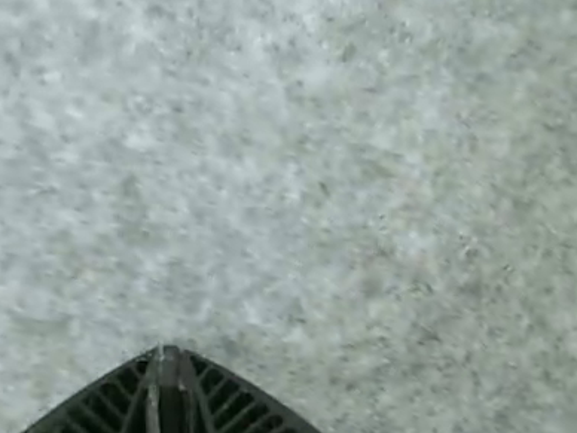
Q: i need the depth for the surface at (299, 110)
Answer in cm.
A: 13.0
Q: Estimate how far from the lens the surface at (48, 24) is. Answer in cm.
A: 11.8
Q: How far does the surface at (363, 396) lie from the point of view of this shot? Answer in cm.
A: 13.4
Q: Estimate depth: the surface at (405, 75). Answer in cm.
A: 13.5
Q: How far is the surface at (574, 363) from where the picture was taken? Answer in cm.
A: 14.5
